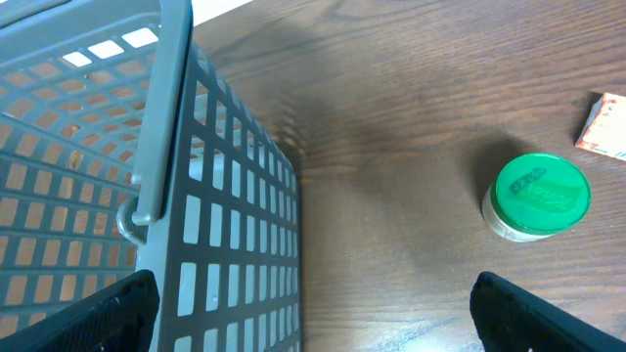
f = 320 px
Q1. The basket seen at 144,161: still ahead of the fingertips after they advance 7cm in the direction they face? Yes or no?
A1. no

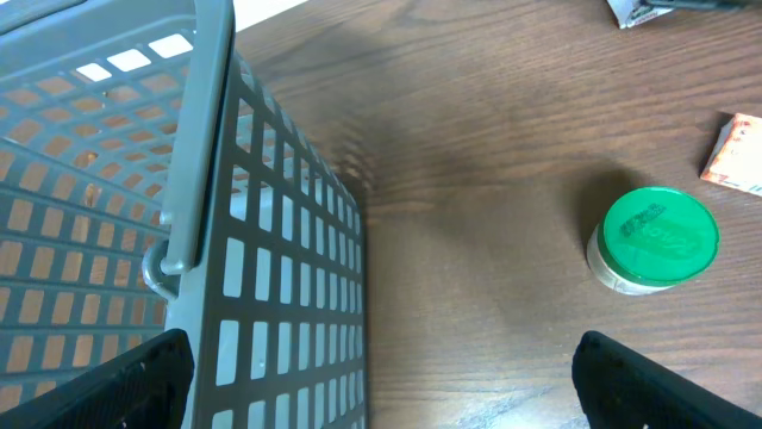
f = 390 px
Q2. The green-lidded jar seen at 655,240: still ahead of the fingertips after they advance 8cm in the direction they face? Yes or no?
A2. yes

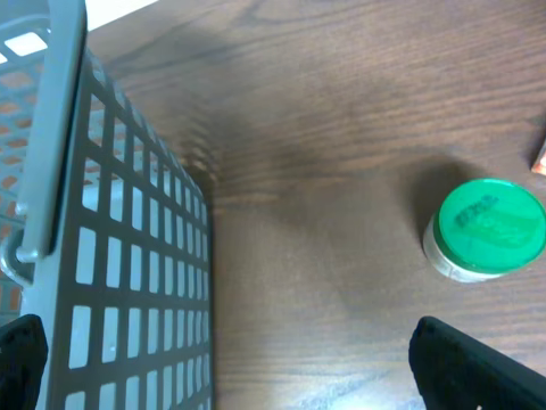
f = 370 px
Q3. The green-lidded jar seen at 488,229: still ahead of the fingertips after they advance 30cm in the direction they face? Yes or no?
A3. no

